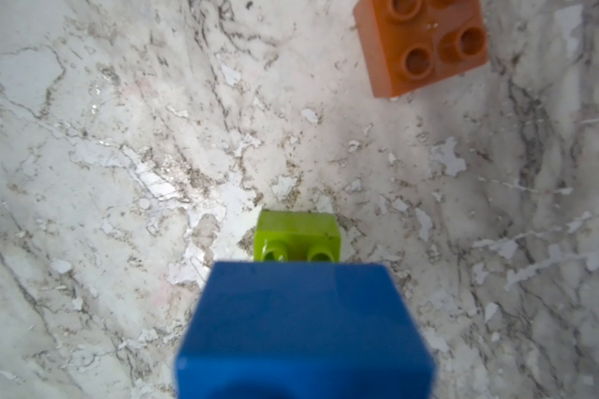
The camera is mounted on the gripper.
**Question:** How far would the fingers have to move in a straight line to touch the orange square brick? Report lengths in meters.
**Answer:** 0.103

